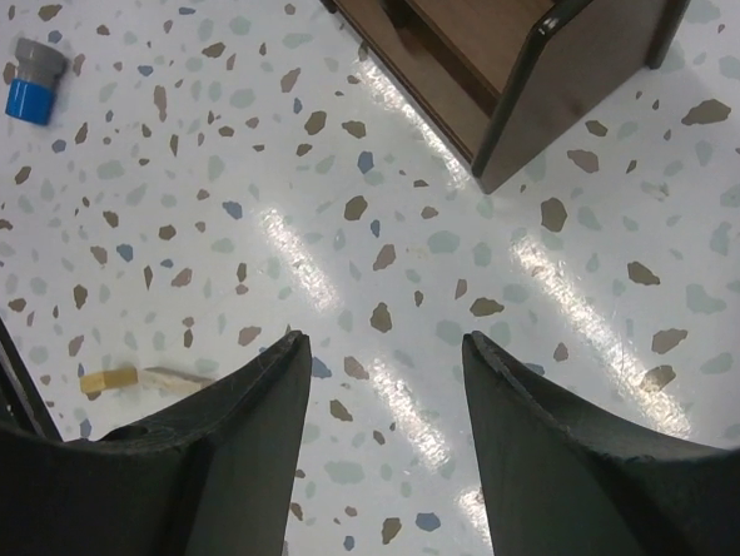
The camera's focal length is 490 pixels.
- Relative to the spot at column 567, row 283, how far back does the spot at column 95, row 63 sit? (Unit: inches) Leave out the unit.
= 5.2
- Relative to the spot at column 368, row 95, how far back does the spot at column 33, row 29 sit? (Unit: inches) Leave out the unit.
= 4.2
- what is distance between the spot at column 33, row 29 and the spot at column 411, row 555
(Unit: inches) Leave out the unit.
= 21.1
- In this picture, how far from the camera is the spot at column 421, row 499? (Unit: inches) Leave out the unit.
= 12.3
- Between the spot at column 368, row 95 and the spot at column 567, row 283, what's the distance? (Unit: inches) Leave out the unit.
= 7.3
- What is the depth value of the spot at column 411, row 555? (Unit: inches) Leave out the unit.
= 12.2
